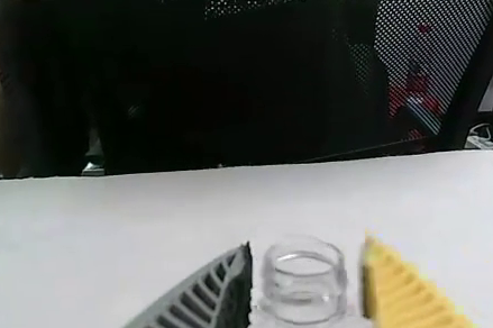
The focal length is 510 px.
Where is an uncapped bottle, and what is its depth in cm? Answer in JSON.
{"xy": [304, 289], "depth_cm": 29.5}
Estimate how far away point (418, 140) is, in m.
0.603
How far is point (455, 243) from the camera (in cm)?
35.0
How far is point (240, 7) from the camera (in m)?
0.464
